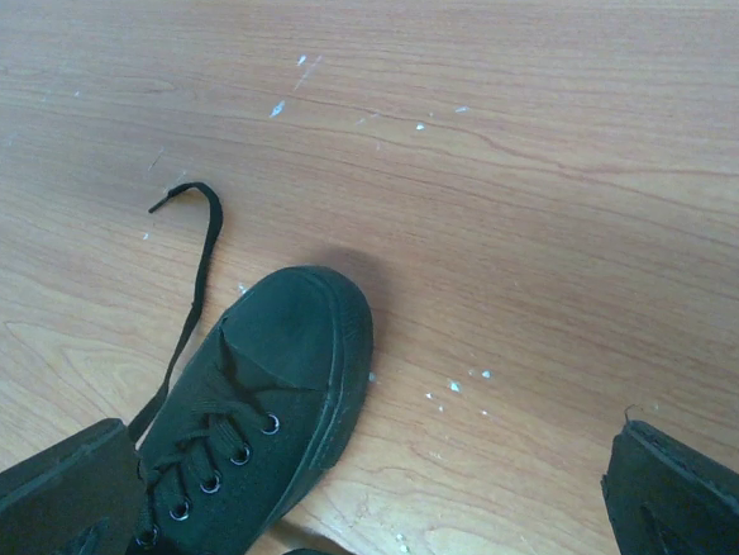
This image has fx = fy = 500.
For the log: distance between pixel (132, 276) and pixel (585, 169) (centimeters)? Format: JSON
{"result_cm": 27.6}
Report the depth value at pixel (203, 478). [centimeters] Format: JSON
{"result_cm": 20.3}
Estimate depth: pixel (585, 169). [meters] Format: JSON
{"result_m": 0.240}
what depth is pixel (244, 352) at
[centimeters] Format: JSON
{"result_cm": 22.3}
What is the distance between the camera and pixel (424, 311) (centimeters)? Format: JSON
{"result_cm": 24.6}
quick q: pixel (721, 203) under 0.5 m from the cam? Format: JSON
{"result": true}
